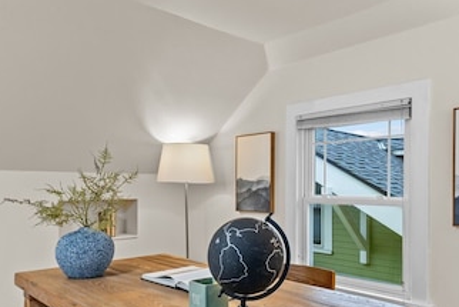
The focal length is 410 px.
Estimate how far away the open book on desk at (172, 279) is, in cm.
177.0
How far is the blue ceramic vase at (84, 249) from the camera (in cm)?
179.9
